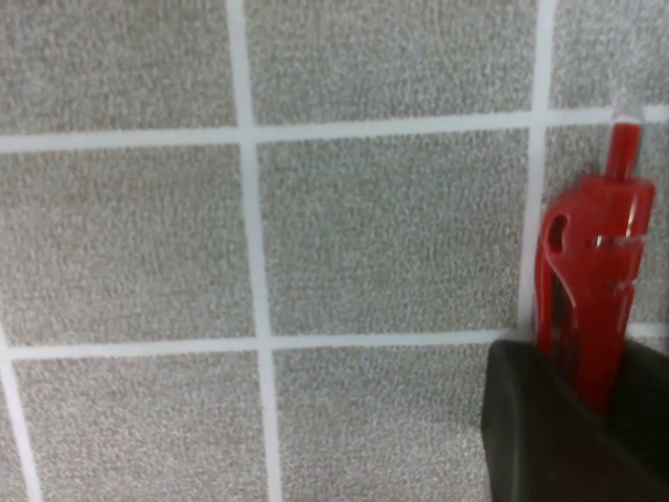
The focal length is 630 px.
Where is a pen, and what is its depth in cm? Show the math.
Pixel: (591, 272)
Endpoints: (564, 366), (618, 119)
Size in pixels = sqrt((618 - 564)^2 + (366 - 119)^2) = 253 px
Real size ≈ 4.2 cm
Distance from the camera = focal length * real size / size in pixels = 630 * 4.2 / 253 = 10.5 cm
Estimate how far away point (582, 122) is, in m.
0.10
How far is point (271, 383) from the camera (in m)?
0.12
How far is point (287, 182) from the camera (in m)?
0.11
